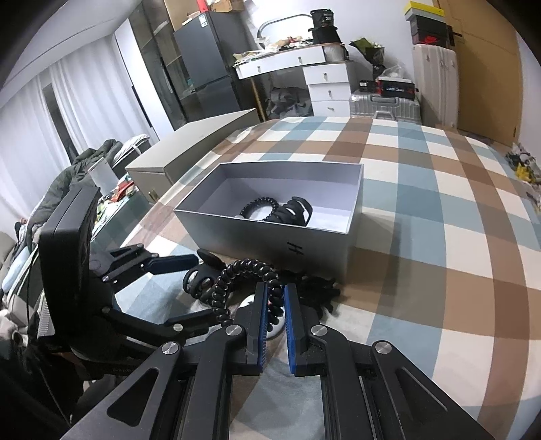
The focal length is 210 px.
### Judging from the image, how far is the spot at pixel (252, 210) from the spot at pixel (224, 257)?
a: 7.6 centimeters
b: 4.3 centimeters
a

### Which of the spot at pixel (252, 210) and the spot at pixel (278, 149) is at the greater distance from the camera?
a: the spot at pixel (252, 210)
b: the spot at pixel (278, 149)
b

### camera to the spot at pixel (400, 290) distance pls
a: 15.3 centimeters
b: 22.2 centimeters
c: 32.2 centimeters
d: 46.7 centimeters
a

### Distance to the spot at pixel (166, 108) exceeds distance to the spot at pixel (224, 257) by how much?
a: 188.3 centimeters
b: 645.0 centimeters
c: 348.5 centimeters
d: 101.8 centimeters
a

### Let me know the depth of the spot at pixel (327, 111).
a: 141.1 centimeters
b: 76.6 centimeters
a

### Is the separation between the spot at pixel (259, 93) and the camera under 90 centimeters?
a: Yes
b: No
b

